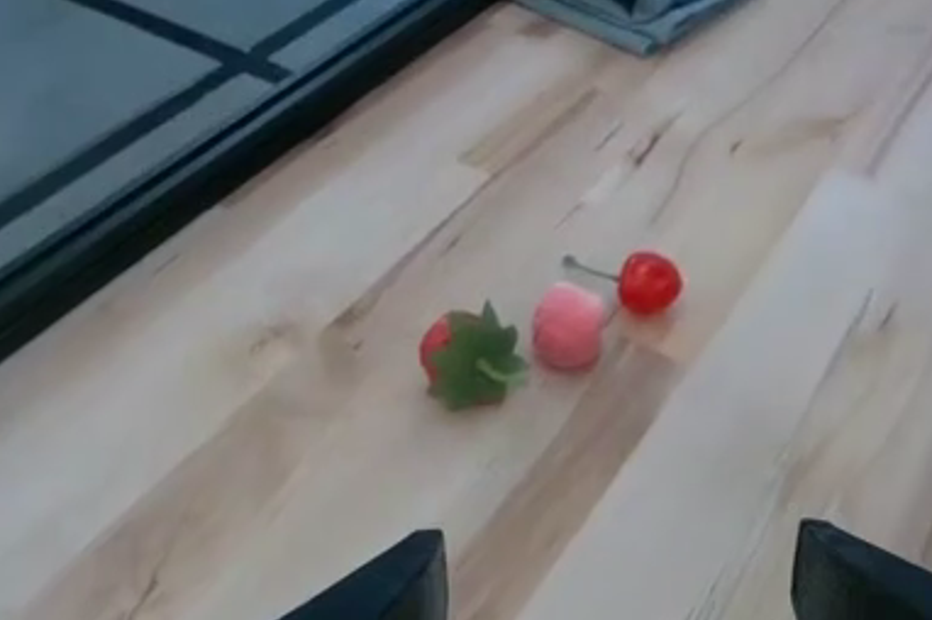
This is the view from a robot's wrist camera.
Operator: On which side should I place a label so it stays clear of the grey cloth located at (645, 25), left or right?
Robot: left
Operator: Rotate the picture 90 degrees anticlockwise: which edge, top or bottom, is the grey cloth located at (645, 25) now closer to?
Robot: top
